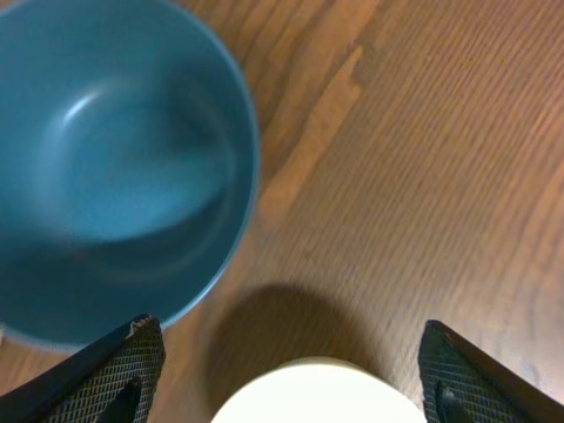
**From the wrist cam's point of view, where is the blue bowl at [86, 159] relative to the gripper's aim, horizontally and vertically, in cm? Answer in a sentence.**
The in-plane displacement between the gripper axis and the blue bowl amounts to 12.6 centimetres to the left and 0.1 centimetres up.

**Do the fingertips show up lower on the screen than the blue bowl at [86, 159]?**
Yes.

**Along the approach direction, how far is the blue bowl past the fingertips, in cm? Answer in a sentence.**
The forward distance from the fingertips along the tool axis to the blue bowl is 15.6 centimetres.

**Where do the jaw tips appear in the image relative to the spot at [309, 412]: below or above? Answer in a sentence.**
In the image, the jaw tips are above the spot at [309, 412].

